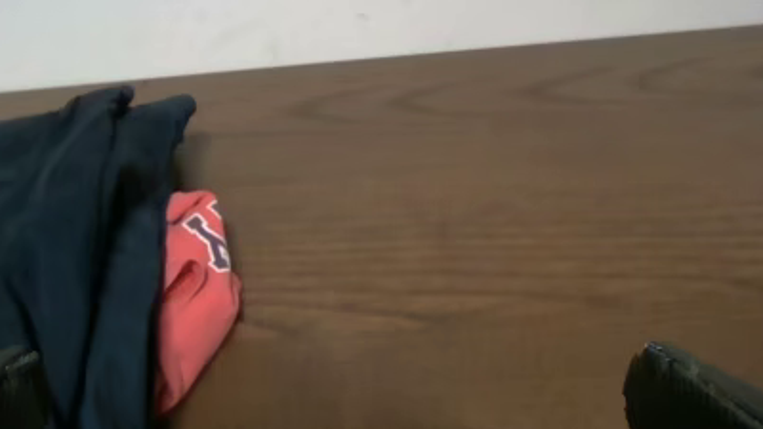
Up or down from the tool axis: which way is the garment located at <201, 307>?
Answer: Go down.
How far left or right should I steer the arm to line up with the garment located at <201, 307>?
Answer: That's 6.8 cm to the left.
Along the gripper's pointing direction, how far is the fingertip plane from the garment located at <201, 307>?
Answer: About 17.1 cm, forward only.
